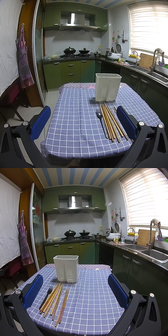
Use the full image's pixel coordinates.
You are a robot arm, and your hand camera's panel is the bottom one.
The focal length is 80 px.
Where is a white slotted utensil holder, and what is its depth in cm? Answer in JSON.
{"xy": [66, 268], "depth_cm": 45.6}
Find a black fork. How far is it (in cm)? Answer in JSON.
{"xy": [46, 295], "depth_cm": 36.6}
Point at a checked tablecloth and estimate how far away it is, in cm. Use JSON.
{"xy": [91, 297], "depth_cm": 34.2}
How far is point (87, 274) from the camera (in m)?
0.56
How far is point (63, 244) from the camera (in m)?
1.93
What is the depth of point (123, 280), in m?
0.87
